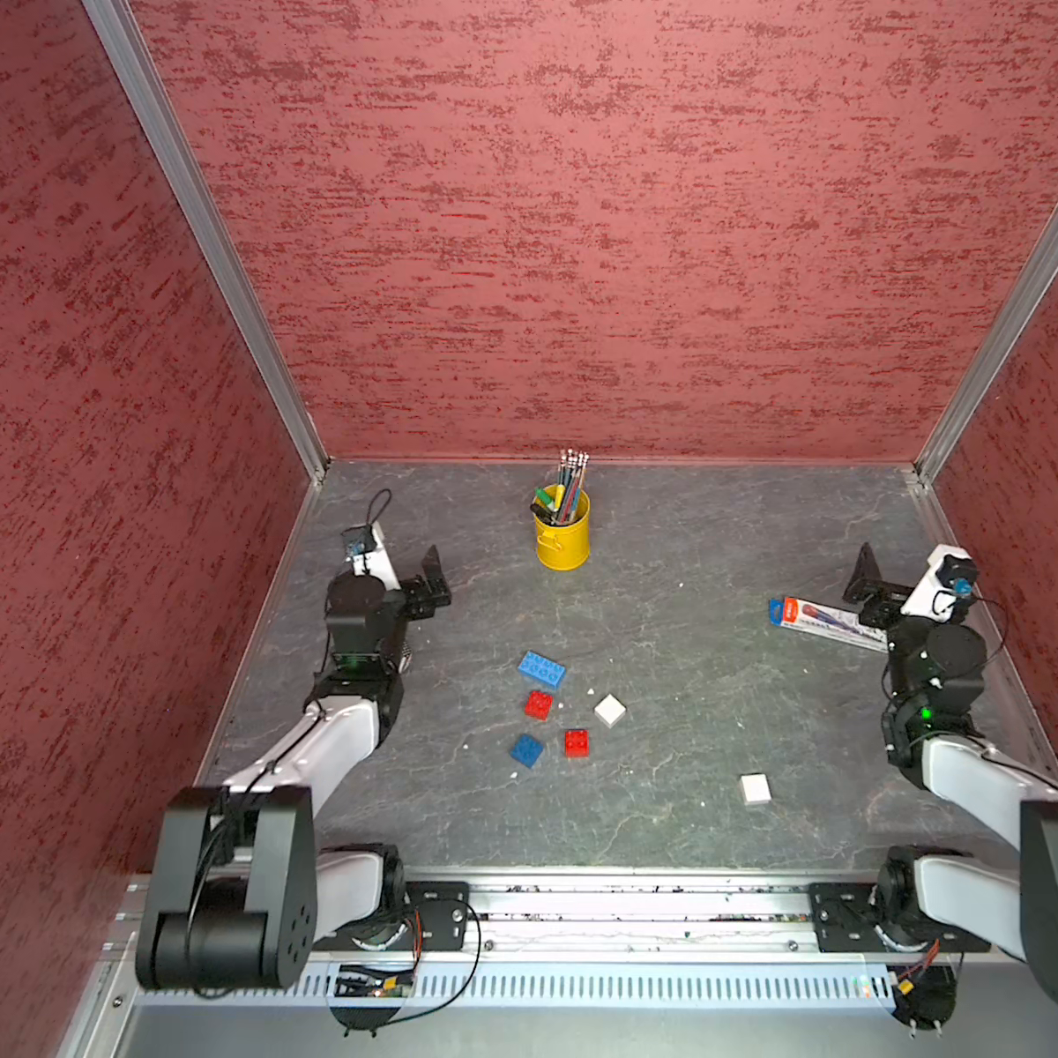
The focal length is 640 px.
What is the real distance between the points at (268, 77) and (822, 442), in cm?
102.0
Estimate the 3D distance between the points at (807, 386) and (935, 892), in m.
0.785
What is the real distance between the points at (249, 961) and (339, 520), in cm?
83.4
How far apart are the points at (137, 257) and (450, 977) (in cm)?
92.9
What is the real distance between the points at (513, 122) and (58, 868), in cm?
98.7
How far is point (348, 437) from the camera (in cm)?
122.8
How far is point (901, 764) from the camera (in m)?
0.681
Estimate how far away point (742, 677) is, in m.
0.961
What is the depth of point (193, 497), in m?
0.889
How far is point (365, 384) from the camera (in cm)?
112.6
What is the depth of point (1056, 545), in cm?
93.4
